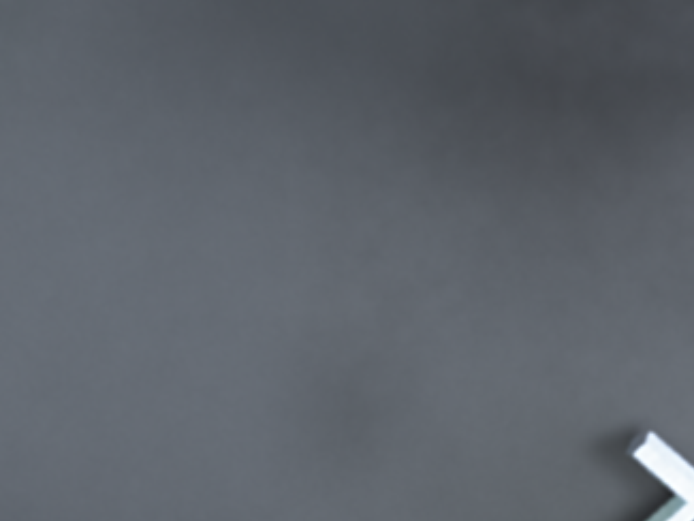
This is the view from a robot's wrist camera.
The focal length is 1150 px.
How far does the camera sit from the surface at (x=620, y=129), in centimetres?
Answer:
12.8 centimetres
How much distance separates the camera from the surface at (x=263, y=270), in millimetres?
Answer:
140 millimetres
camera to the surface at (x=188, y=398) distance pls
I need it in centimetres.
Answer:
14.8 centimetres
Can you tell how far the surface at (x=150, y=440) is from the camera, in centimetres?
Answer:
15.1 centimetres
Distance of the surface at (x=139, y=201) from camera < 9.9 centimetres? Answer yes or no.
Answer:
no
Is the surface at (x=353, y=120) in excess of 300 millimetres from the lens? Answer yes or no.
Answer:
no
